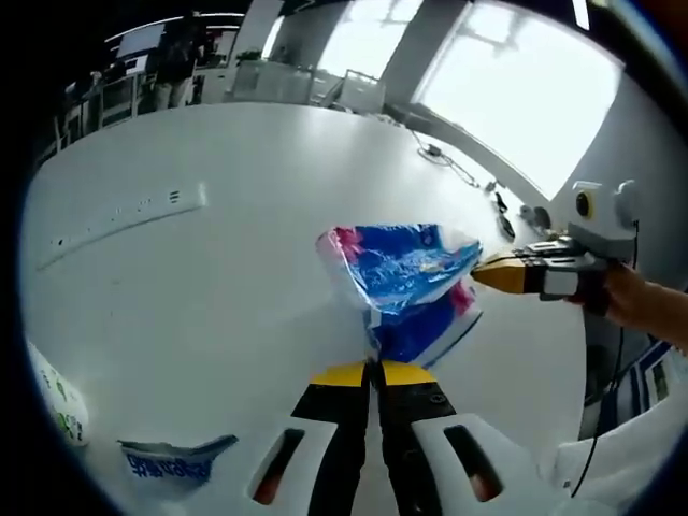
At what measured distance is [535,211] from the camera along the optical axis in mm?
798

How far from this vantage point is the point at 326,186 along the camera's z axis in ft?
1.038

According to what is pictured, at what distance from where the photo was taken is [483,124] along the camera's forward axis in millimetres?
1582

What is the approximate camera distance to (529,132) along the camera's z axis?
1.299m

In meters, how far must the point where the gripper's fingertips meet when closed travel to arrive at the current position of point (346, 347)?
0.047

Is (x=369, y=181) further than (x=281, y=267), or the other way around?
(x=369, y=181)

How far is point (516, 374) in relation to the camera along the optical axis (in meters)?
0.211

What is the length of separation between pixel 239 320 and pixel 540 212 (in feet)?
3.658

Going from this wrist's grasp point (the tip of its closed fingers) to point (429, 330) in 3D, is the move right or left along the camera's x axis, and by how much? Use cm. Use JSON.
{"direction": "right", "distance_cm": 4.6}

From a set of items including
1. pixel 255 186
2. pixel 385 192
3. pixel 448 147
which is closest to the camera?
pixel 255 186

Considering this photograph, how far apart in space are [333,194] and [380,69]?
3.010m

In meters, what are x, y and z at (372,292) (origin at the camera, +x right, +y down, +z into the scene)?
(0.003, 0.016, 0.130)

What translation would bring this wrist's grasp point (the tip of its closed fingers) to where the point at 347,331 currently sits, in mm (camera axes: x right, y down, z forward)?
(-13, 3, 54)

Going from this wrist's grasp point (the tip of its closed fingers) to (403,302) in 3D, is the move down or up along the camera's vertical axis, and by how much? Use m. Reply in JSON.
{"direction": "up", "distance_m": 0.029}

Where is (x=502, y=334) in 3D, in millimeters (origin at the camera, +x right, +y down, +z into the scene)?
(176, 90, 249)

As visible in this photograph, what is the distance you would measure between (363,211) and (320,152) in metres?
0.194

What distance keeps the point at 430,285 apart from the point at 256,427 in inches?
5.72

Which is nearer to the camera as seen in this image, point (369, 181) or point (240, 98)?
point (369, 181)

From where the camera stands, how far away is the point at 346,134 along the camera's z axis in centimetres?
54.5

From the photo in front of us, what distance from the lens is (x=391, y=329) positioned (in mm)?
130

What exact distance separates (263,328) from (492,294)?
303 mm

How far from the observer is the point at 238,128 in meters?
0.366

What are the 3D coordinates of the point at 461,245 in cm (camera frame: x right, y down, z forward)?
(8.6, -1.8, 19.3)

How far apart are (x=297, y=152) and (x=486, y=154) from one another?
187.2 centimetres

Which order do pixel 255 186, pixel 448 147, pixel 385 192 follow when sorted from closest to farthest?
pixel 255 186 < pixel 385 192 < pixel 448 147

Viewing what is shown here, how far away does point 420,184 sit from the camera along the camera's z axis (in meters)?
0.478
